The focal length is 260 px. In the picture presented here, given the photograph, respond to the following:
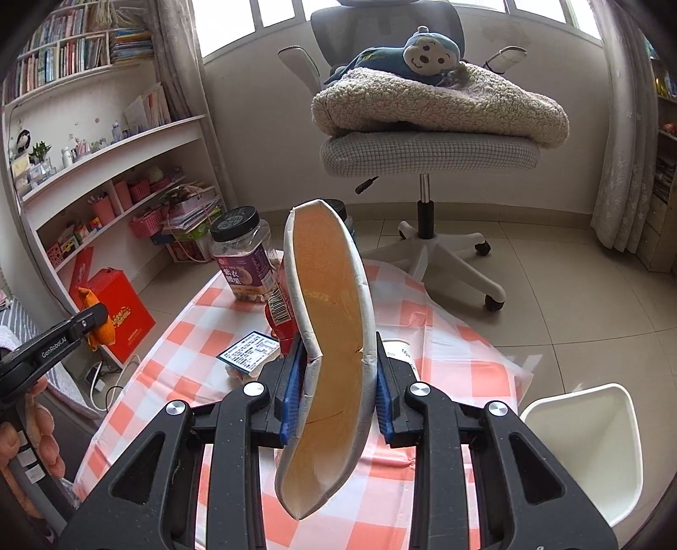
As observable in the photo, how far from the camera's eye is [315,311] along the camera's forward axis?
13.2 cm

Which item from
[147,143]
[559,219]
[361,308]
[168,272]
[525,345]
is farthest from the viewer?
[168,272]

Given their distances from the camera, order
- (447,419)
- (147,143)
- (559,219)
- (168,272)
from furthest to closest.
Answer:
(168,272)
(559,219)
(147,143)
(447,419)

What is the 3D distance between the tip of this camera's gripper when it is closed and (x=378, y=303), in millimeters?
315

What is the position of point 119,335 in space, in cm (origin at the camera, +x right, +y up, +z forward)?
(-86.8, -23.2, 74.5)

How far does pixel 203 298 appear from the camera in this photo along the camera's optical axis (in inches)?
21.33

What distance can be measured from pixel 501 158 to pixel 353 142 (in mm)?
273

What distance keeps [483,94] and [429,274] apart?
63.4 centimetres

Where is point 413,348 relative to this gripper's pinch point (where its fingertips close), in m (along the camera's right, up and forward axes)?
(0.104, -0.064, 0.218)

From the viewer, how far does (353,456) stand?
0.085 metres

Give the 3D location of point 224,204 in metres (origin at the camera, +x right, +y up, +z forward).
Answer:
(-0.634, 0.401, 1.323)

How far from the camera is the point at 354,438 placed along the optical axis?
87 mm

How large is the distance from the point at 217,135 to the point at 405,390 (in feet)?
4.995

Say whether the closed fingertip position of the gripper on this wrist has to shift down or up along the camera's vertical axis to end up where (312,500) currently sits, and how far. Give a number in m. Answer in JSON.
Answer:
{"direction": "down", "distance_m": 0.061}

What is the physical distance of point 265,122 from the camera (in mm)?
1102

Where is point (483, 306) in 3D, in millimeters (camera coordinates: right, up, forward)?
(448, -92, 713)

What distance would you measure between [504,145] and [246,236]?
1.622ft

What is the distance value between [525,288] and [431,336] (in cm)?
63.3

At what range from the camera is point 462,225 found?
3.702 ft

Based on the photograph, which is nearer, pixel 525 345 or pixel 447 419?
pixel 447 419

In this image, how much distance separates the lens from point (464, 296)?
764 millimetres

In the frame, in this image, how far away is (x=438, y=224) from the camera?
1174mm

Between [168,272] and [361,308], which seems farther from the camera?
[168,272]

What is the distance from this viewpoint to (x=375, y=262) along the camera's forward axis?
0.548 m

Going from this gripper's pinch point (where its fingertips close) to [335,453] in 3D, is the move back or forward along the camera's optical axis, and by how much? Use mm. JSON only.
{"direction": "back", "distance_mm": 38}

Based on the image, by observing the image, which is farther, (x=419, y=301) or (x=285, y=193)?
(x=285, y=193)

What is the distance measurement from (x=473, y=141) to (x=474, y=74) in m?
0.184
